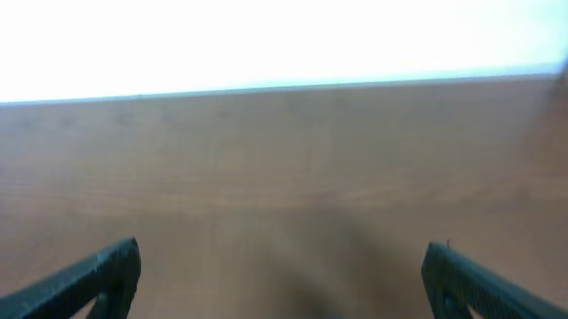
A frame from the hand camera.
- How much further from the lens than the point at <25, 201> is the point at <503, 42>? A rough figure will do. Write numbers in words.
- seventeen centimetres
- The point at <432, 198> vs the point at <143, 89>: is the first one farther from the camera?
- no
- is the point at <357, 70> further away than 30 centimetres from cam
- yes
- Camera-to-point at <493, 158> range? A rough figure will do. Write numbers in words.
- thirty-nine centimetres
- does the camera sit more than 90 centimetres from the point at <386, 37>
- no
